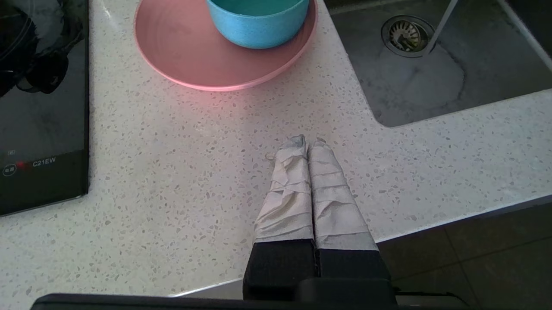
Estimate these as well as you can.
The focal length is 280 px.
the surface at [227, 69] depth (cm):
30.6
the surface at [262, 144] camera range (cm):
28.2
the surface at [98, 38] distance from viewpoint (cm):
33.4
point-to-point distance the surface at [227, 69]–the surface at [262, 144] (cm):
9.6
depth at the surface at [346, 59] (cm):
31.2
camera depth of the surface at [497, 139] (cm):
27.5
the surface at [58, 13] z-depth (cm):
34.2
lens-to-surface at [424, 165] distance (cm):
26.6
